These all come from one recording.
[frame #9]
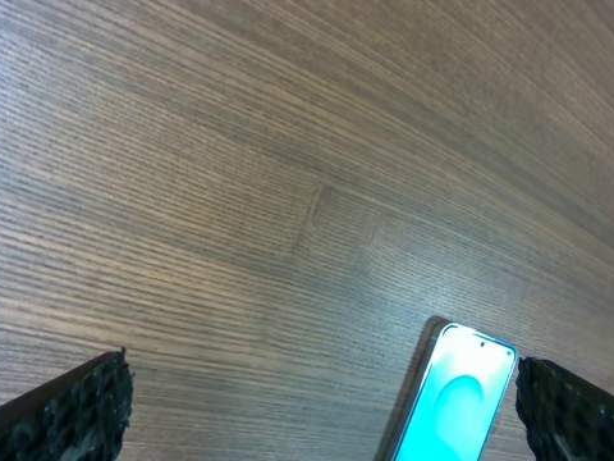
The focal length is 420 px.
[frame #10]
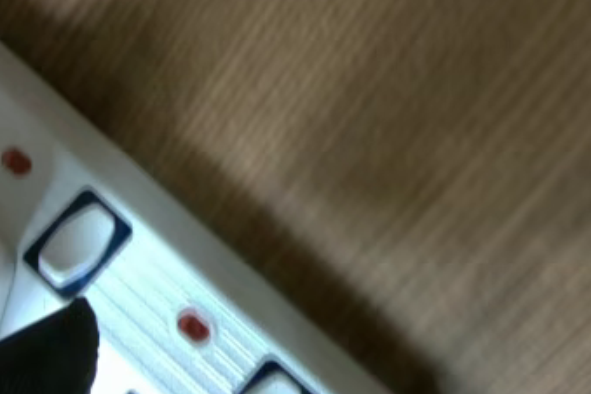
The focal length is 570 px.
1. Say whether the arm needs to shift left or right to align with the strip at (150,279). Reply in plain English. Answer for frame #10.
I'd say left.
